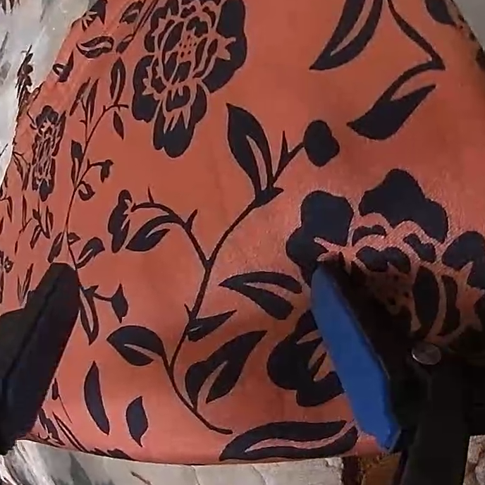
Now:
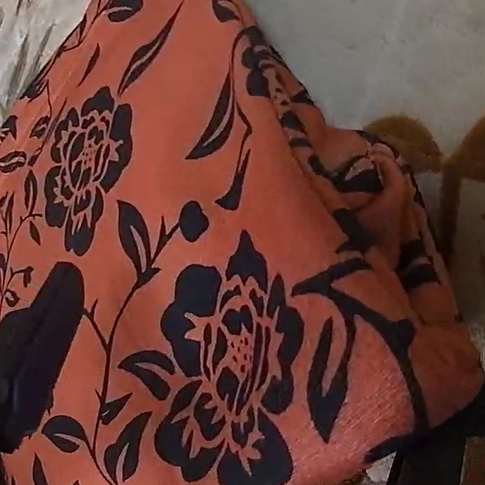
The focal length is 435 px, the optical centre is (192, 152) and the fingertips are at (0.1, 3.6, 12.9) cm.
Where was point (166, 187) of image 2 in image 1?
[288, 99]
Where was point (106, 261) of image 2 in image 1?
[209, 168]
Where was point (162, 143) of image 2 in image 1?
[283, 47]
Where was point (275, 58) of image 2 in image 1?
out of view
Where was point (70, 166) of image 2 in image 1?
[164, 56]
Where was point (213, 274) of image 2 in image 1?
[344, 206]
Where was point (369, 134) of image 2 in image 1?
out of view
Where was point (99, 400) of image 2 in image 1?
[188, 316]
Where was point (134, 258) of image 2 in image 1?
[250, 172]
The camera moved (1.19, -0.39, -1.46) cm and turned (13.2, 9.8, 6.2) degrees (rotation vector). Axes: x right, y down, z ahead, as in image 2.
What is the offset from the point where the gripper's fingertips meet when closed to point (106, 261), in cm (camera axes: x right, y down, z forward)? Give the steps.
In image 1: (209, 168)
Lens distortion: too large to triangulate
Estimated depth ≈ 15.6 cm
Right of the camera = (x - centre x) * depth / focal length = (106 - 192) * 15.6 / 435 = -3.1 cm
Down from the camera = (y - centre y) * depth / focal length = (261 - 152) * 15.6 / 435 = 3.9 cm
Offset = (right, down, depth) - fingertips = (-3.1, 3.9, 15.6) - (0.1, 3.6, 12.9) = (-3.2, 0.3, 2.7) cm
Is that point where the fingertips would close? no
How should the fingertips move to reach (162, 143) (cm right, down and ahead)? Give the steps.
In image 1: (283, 47)
Lens distortion: too large to triangulate
Estimated depth ≈ 14.9 cm
Right of the camera = (x - centre x) * depth / focal length = (162 - 192) * 14.9 / 435 = -1.0 cm
Down from the camera = (y - centre y) * depth / focal length = (143 - 152) * 14.9 / 435 = -0.3 cm
Offset = (right, down, depth) - fingertips = (-1.0, -0.3, 14.9) - (0.1, 3.6, 12.9) = (-1.1, -3.9, 2.0) cm
Is that point where the fingertips would close? no
